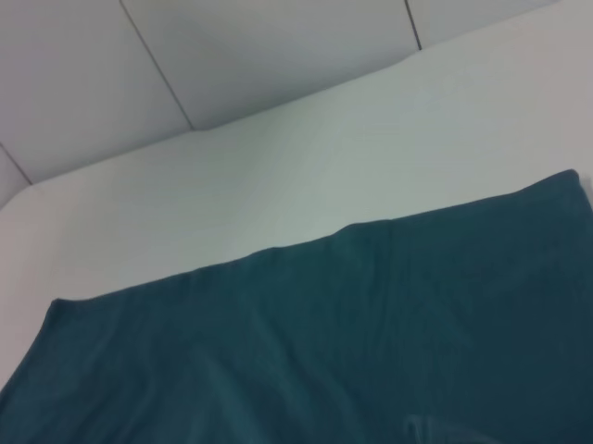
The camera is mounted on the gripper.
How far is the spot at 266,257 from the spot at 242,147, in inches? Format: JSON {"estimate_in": 12}
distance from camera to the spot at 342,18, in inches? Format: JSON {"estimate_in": 31}
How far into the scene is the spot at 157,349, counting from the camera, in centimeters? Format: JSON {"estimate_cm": 48}
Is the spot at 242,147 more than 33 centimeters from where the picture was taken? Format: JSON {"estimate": true}
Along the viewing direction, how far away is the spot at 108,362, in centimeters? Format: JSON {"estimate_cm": 50}
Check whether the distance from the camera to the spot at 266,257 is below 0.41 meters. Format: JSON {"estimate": false}
